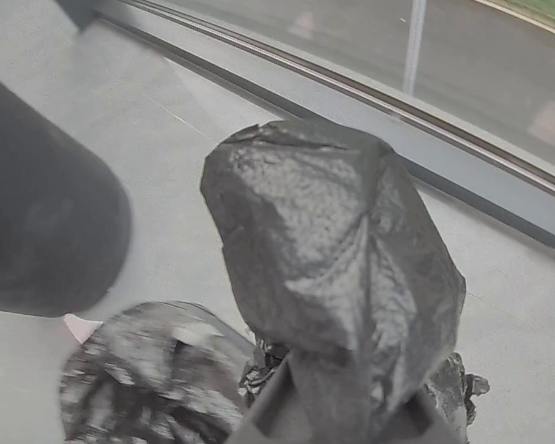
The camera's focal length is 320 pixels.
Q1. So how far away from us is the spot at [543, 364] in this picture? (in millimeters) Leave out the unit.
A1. 363

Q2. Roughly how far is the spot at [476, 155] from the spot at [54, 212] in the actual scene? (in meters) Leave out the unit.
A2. 0.614

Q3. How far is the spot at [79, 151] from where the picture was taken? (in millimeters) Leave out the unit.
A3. 490

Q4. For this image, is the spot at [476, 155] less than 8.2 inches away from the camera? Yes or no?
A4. no

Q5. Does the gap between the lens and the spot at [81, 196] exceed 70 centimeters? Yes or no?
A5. no

